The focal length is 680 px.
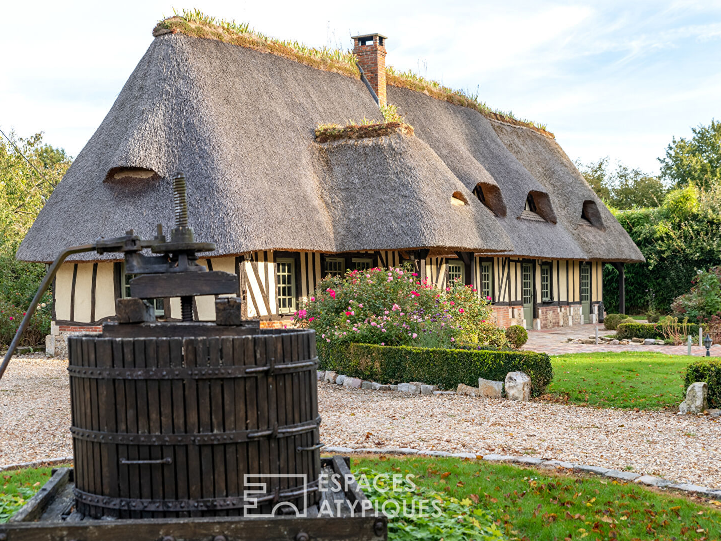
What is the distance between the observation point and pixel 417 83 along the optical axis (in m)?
20.3

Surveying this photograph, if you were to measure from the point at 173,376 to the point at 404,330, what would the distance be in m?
7.62

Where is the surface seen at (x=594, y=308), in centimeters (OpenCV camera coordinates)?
(832, 136, 2435)

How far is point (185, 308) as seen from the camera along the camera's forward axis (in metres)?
3.90

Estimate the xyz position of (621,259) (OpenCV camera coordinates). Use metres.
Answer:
(8.79, -0.38, 23.10)

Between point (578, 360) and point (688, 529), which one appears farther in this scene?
point (578, 360)

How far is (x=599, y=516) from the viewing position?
14.8 feet

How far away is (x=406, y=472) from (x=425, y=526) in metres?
1.31

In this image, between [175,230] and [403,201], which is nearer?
[175,230]

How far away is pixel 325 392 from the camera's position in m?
9.51

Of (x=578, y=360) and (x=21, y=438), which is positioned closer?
(x=21, y=438)

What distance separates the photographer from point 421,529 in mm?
3999

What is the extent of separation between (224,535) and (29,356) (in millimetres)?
12605

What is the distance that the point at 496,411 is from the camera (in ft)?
26.4

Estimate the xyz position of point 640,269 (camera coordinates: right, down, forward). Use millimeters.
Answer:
(10815, -49, 26492)

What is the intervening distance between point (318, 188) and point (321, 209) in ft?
2.04

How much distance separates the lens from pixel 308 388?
367 centimetres

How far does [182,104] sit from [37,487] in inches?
388

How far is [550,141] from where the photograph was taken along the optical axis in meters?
26.3

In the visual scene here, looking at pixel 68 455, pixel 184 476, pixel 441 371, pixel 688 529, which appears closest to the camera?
pixel 184 476

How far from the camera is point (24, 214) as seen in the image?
25.0 metres

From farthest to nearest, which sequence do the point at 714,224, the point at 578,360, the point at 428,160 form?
1. the point at 714,224
2. the point at 428,160
3. the point at 578,360

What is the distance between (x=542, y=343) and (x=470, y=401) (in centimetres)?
784
